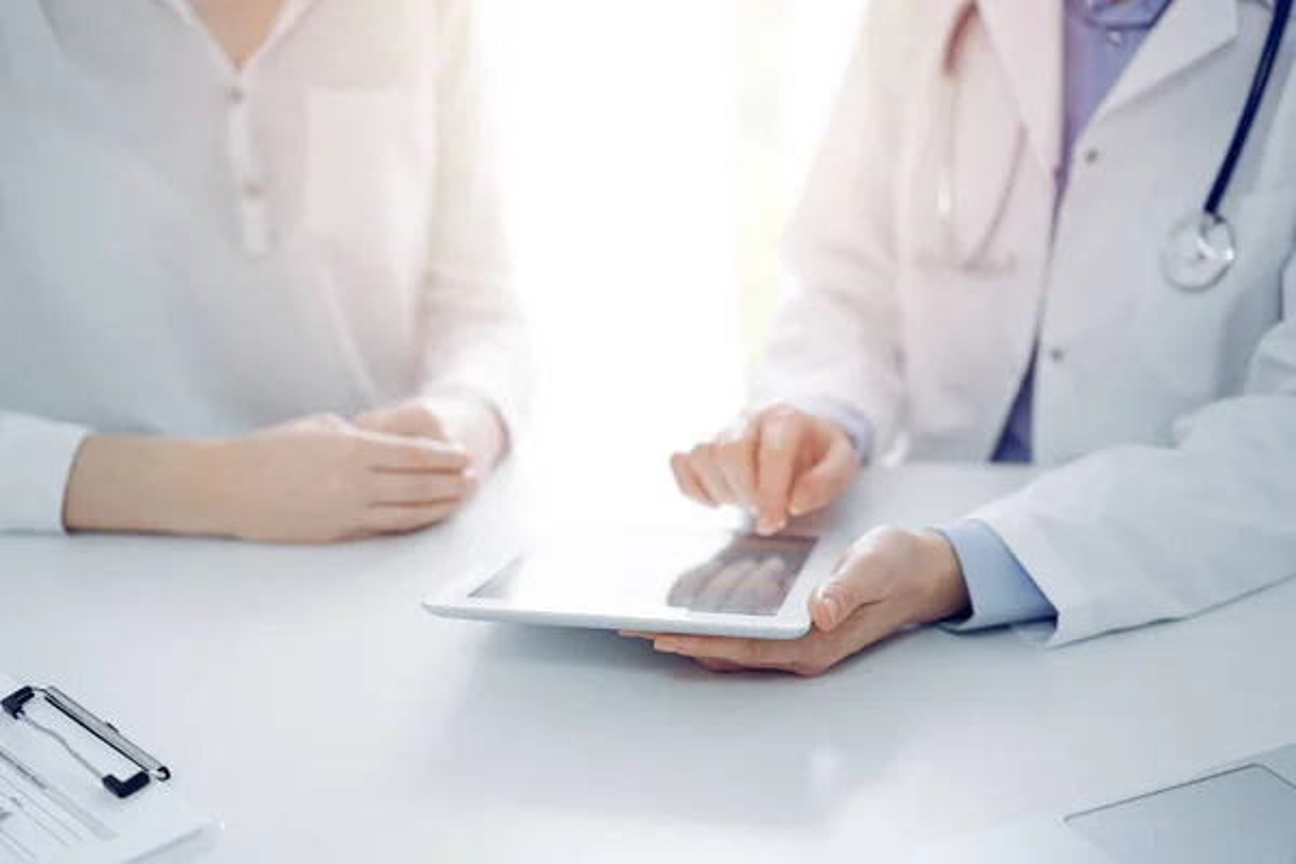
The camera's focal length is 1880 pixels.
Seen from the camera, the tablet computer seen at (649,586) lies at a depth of 3.4 ft.
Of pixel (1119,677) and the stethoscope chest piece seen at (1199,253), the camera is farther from the stethoscope chest piece seen at (1199,253).
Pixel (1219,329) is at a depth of 4.1 ft.
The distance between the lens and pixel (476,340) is 4.7 ft.
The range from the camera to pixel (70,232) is 4.4 ft.
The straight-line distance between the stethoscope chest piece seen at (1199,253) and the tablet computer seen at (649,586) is 1.5 ft.
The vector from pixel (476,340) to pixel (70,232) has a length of 1.0 ft.
